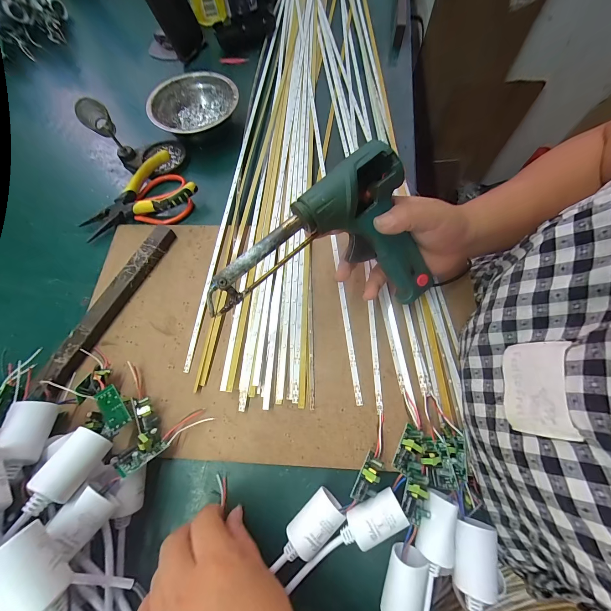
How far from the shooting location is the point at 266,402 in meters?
0.258

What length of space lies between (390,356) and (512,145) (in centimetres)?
94.1

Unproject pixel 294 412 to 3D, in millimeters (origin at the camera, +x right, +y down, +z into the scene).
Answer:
(-11, 105, 261)

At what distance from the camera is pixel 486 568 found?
190mm

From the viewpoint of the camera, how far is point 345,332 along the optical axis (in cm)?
28.9

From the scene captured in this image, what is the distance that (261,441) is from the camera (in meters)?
0.252

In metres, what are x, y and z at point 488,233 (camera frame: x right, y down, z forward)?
(0.170, -0.067, 0.248)

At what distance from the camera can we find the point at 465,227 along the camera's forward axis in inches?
9.20

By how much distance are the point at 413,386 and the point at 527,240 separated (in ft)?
0.506

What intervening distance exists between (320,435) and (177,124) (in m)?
0.464

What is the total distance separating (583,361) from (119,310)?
0.395m

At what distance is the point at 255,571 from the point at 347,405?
0.137 meters

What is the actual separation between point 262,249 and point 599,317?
0.218 metres

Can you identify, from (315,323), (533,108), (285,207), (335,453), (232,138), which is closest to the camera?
(335,453)

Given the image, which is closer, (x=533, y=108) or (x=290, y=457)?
(x=290, y=457)

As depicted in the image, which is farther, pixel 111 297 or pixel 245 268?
pixel 111 297

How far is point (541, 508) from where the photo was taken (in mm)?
161

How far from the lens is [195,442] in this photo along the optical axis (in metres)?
0.253

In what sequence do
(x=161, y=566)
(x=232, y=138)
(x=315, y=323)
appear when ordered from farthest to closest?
1. (x=232, y=138)
2. (x=315, y=323)
3. (x=161, y=566)

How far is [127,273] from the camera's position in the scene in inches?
12.03

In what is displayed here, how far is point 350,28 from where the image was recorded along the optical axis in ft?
1.286

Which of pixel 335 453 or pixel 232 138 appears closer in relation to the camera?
pixel 335 453

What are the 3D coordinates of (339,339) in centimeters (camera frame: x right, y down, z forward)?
(3.7, 3.6, 28.6)
